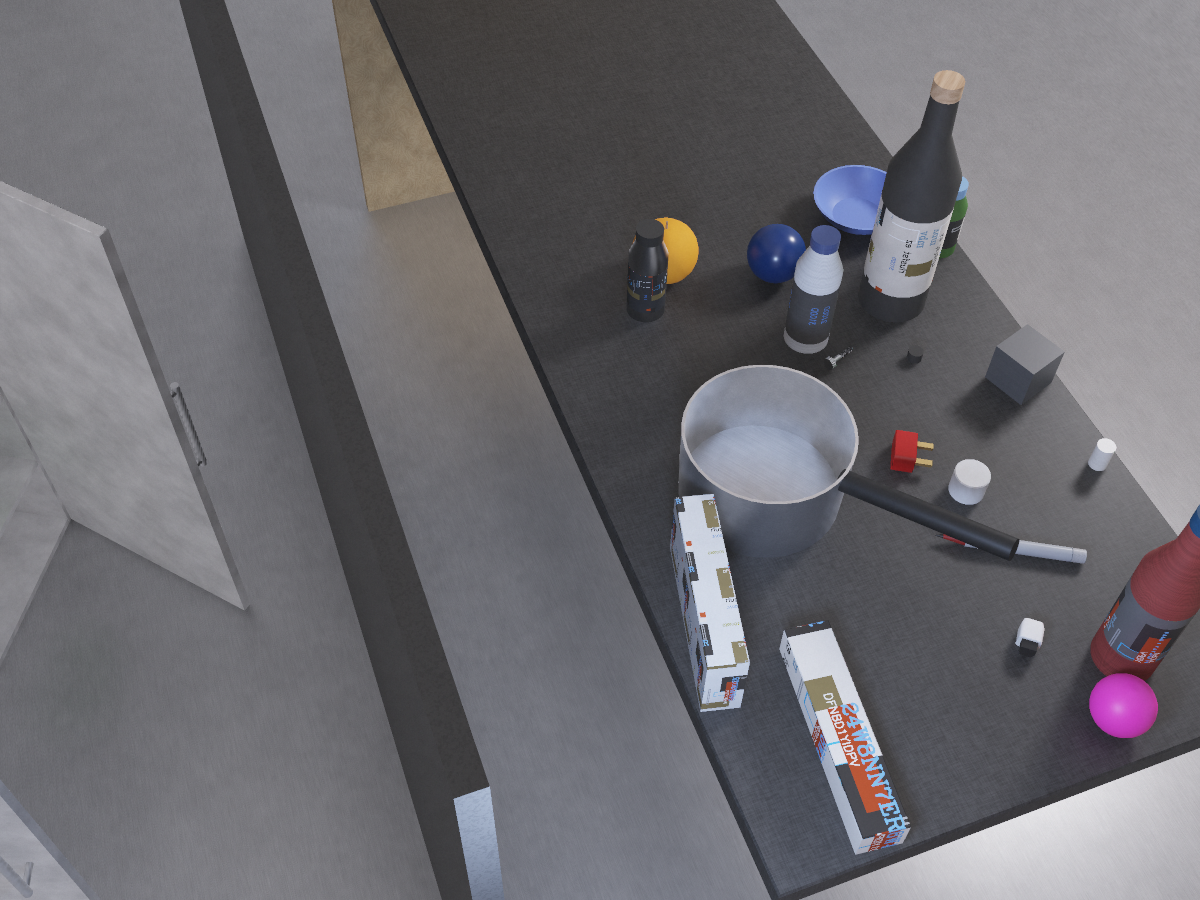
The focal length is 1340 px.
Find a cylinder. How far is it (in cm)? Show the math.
Position in the image: (969, 481)
Edge pixels: (961, 502), (977, 461)
Apparent size = √((977 - 961)² + (502 - 461)²) = 44 px
True size ≈ 4.5 cm
Depth = focal length × true size / apparent size = 1340 × 4.5 / 44 = 137.0 cm
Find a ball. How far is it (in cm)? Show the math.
Position in the image: (775, 253)
Edge pixels: (762, 279), (786, 226)
Apparent size = √((786 - 762)² + (279 - 226)²) = 58 px
True size ≈ 6.5 cm
Depth = focal length × true size / apparent size = 1340 × 6.5 / 58 = 150.2 cm
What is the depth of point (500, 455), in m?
2.238
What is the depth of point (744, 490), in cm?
135.8
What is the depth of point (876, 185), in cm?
161.8
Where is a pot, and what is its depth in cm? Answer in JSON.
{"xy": [790, 459], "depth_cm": 138.3}
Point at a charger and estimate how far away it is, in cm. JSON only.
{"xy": [908, 452], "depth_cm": 136.4}
